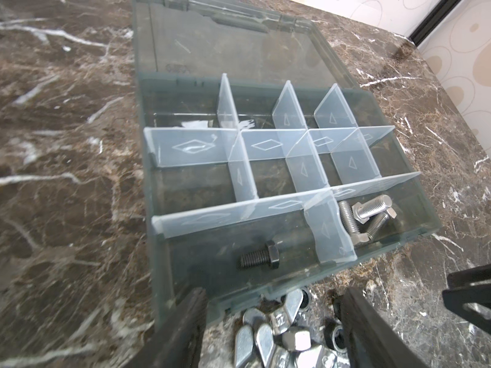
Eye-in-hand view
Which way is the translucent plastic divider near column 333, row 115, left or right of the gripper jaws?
The answer is right.

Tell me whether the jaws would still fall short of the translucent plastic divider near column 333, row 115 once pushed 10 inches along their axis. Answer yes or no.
No

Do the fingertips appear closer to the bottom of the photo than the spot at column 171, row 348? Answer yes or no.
No.

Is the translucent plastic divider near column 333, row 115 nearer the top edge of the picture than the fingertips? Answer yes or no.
Yes.

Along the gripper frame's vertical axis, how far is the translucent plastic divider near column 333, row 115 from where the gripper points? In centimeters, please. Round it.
Move 4 centimeters up.

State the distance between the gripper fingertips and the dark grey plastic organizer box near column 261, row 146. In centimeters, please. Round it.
It's 15 centimeters.

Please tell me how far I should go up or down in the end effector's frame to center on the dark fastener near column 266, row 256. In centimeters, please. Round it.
It's 6 centimeters down.

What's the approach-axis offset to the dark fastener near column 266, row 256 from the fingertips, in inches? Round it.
About 3 inches, forward only.

